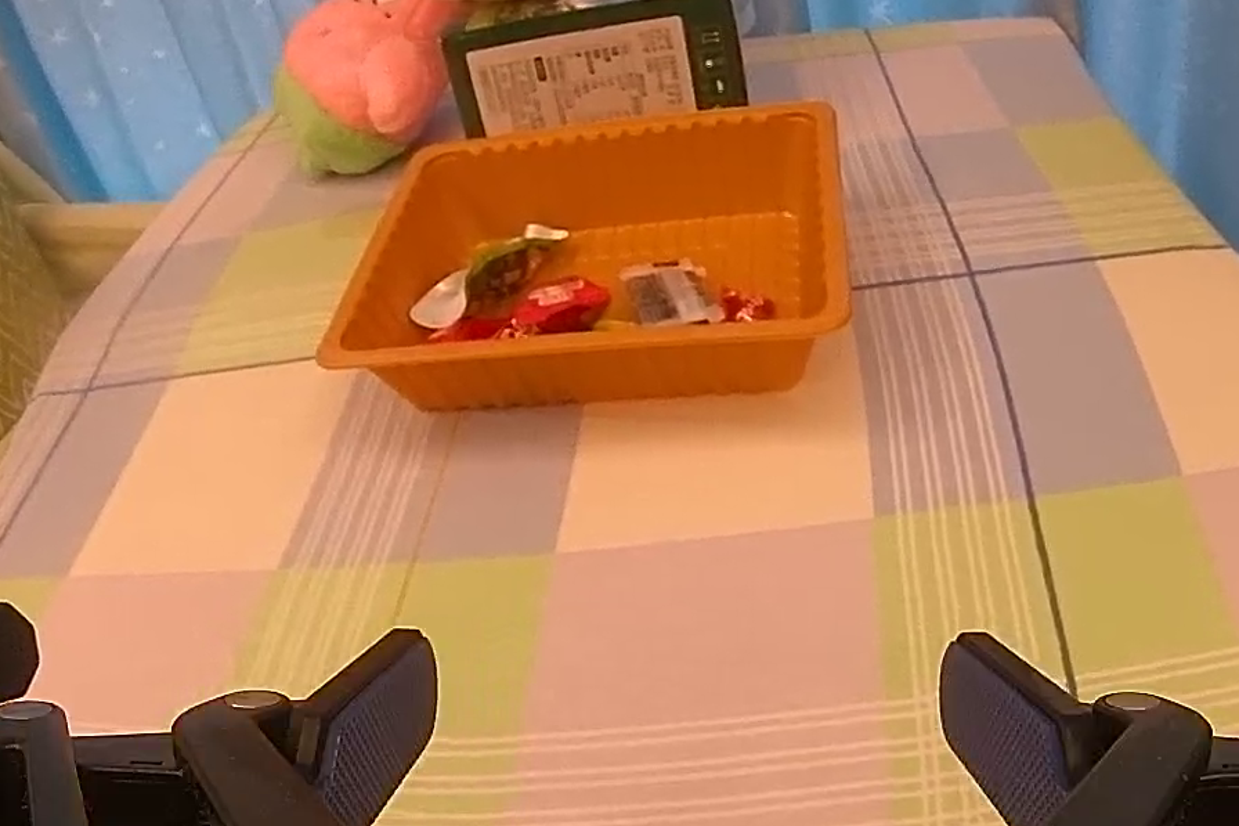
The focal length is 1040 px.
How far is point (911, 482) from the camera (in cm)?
47.2
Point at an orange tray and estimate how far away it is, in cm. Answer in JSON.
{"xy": [733, 190], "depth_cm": 64.1}
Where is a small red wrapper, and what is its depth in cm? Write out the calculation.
Position in the image: (571, 302)
Opposite edges: (514, 309), (608, 301)
Span in pixels = √((608 − 514)² + (309 − 301)²) = 94 px
True span ≈ 5.1 cm
Depth = focal length × true span ÷ span in pixels = 1040 × 5.1 ÷ 94 = 56.4 cm
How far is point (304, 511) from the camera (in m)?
0.521
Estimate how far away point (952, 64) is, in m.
0.794
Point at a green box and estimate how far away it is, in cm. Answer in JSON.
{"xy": [640, 33], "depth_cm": 67.2}
